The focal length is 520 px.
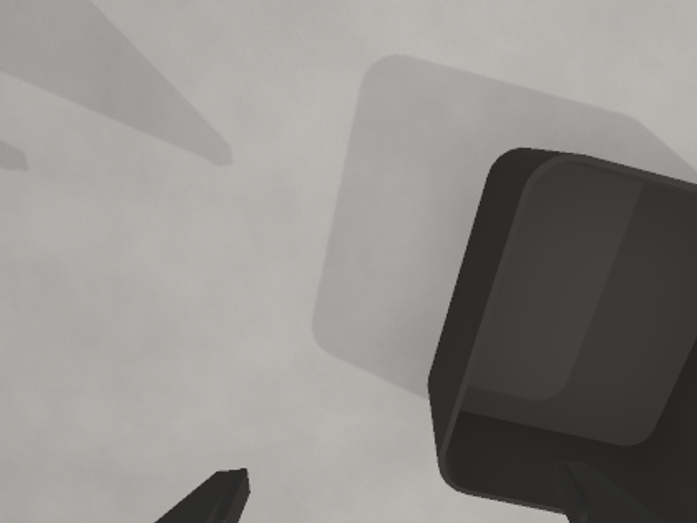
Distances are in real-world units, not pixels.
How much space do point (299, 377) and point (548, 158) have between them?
15.7 cm

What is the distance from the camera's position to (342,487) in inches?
10.60

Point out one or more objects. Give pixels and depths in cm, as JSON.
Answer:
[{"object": "bin", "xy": [631, 334], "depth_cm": 23.3}]

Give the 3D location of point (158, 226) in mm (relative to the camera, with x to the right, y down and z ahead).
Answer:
(-84, -15, 244)

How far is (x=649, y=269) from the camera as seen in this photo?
0.225 meters

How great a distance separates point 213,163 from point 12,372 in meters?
0.148

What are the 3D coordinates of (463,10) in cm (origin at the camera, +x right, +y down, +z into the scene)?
(4.7, -9.9, 21.1)

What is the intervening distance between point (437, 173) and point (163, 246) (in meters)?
0.128

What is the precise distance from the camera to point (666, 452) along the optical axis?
22.9 centimetres

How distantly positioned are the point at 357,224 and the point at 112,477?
18.9cm

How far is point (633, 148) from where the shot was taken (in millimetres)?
217

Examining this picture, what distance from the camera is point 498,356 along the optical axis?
0.791 feet

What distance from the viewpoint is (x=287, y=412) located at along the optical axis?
261mm

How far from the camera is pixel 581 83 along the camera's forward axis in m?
0.213

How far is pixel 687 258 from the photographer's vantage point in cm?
22.2
